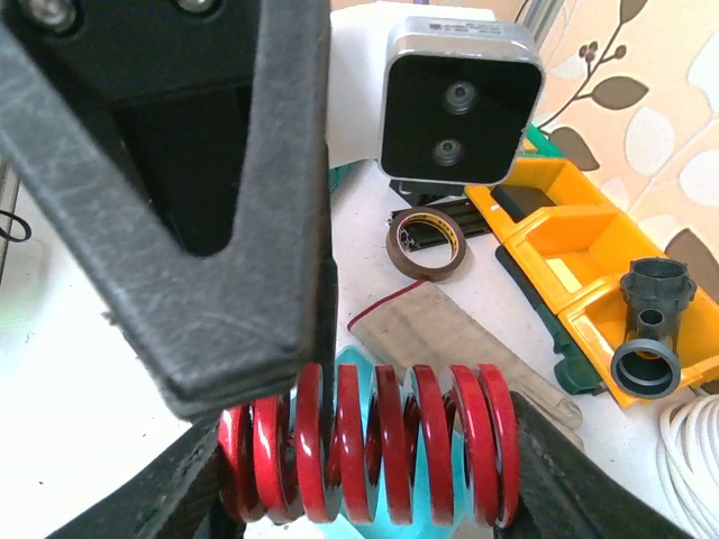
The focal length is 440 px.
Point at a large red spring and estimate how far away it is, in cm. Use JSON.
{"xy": [267, 451], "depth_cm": 6.8}
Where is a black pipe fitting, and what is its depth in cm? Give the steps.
Location: (657, 286)
Opposite edges: (645, 398), (661, 258)
Apparent size = sqrt((661 - 645)^2 + (398 - 258)^2) = 141 px
Actual size: about 14.8 cm
Depth = focal length * actual size / apparent size = 440 * 14.8 / 141 = 46.2 cm
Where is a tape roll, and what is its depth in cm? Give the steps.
Location: (428, 216)
Opposite edges: (390, 226), (461, 262)
Apparent size = sqrt((461 - 390)^2 + (262 - 226)^2) = 80 px
Actual size: about 9.8 cm
Depth = focal length * actual size / apparent size = 440 * 9.8 / 80 = 53.9 cm
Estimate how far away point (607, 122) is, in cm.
61.8
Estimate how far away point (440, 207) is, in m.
0.626
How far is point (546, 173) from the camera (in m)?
0.673
